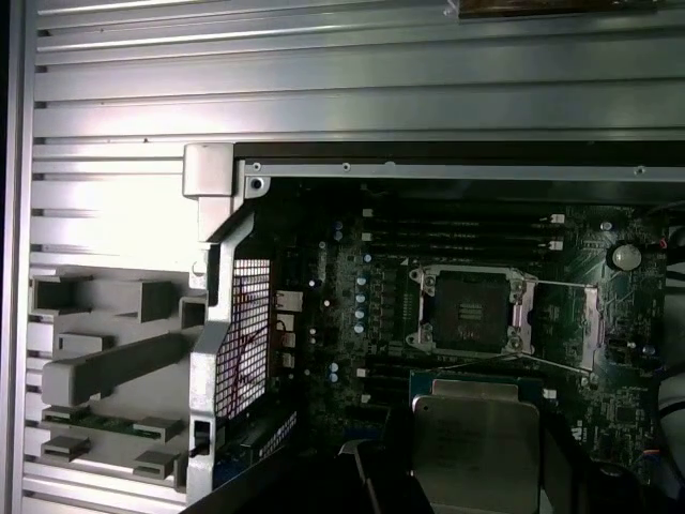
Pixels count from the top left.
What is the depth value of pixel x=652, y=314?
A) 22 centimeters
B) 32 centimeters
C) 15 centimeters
B)
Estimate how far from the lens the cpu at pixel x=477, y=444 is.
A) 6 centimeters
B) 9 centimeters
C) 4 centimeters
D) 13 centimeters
D)
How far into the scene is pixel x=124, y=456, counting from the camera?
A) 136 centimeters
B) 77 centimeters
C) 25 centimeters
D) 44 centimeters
D)
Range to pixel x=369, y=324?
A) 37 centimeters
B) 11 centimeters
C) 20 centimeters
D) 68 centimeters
A)
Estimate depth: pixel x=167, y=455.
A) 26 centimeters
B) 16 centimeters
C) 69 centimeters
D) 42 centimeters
D)
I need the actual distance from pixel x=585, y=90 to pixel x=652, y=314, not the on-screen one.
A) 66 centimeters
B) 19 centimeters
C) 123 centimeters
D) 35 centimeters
B)
